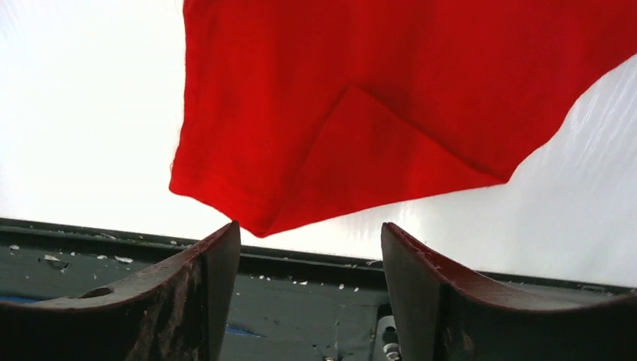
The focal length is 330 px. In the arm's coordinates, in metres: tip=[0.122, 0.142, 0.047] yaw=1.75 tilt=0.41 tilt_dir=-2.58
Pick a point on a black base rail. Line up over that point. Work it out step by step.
Black base rail: at (300, 301)
Going straight down, the gripper lands at: (321, 190)
Gap right in the image ≈ -0.014 m
Gap up in the image ≈ -0.094 m
Image right, in the arm's axes = (cos(yaw), sin(yaw)) = (cos(1.75), sin(1.75)) = (-0.178, 0.984)
Image up, in the arm's axes = (-sin(yaw), cos(yaw)) = (-0.984, -0.178)
Move = gap right × image right + gap up × image up = -0.014 × (-0.178, 0.984) + (-0.094) × (-0.984, -0.178) = (0.095, 0.003) m
Goal = tip + move = (0.122, 0.142) + (0.095, 0.003) = (0.217, 0.145) m
Length of the move = √(0.095² + 0.003²) = 0.095 m
Lined up to begin with (within 0.02 m)? 0.095 ≥ 0.02, so no
